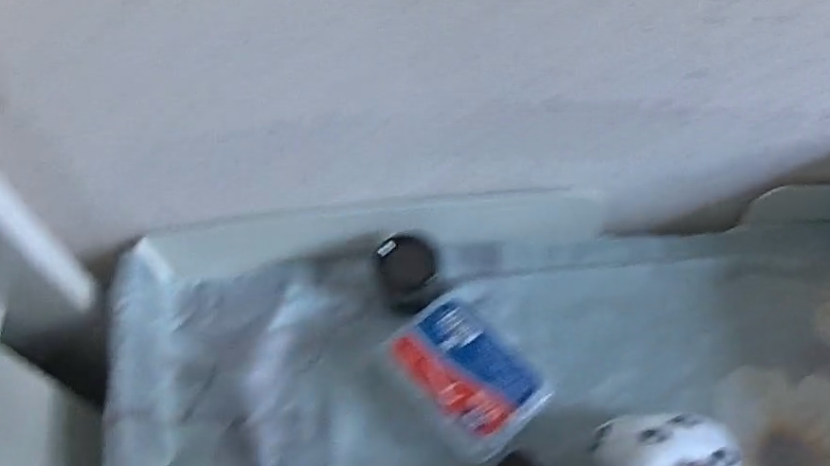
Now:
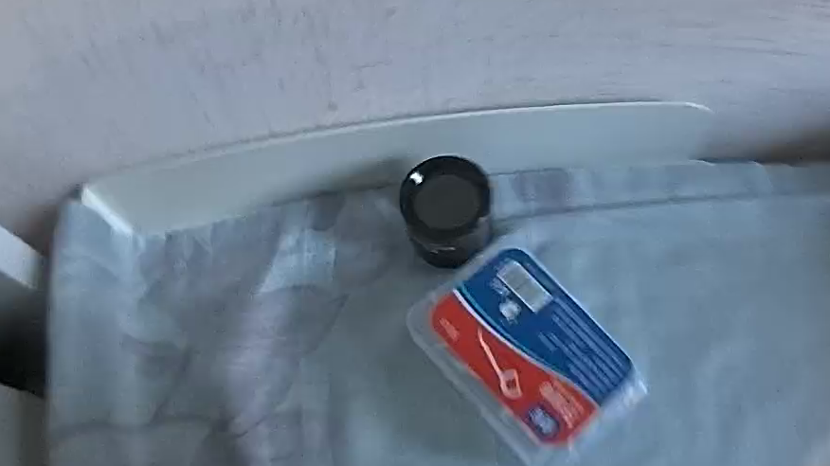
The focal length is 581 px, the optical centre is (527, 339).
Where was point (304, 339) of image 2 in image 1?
[303, 362]
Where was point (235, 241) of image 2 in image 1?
[254, 289]
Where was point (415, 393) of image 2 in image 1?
[383, 403]
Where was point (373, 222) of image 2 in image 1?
[356, 279]
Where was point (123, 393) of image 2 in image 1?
[162, 397]
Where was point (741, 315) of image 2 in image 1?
[630, 350]
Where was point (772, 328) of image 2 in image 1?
[655, 360]
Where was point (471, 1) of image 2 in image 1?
[422, 128]
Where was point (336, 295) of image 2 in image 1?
[328, 332]
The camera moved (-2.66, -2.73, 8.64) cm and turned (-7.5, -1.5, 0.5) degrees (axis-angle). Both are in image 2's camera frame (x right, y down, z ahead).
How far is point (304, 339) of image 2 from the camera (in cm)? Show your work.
Match in image 1: (303, 362)
Lens distortion: too large to triangulate
Depth ≈ 23.1 cm
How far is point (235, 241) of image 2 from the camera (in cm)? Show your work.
Match in image 1: (254, 289)
Lens distortion: too large to triangulate
Depth ≈ 23.8 cm
